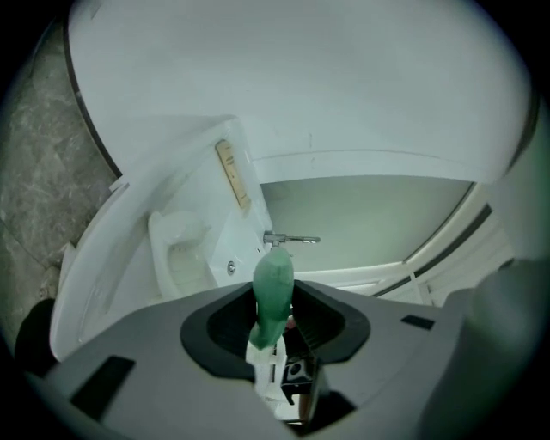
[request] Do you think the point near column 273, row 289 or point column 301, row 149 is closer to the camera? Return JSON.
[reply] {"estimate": "point near column 273, row 289"}
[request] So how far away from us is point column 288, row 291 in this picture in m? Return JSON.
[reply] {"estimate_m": 0.083}
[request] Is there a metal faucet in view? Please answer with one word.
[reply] Yes
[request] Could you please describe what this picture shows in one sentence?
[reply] A wide-angle view from a gripper shows a white sink area with a metal faucet, a long tan object on the white surface, and something green at the gripper's jaws.
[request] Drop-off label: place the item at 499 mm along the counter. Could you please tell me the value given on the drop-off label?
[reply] The label gives 499 mm.
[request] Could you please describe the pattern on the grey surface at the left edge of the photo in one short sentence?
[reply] It has a mottled, marble-like pattern.
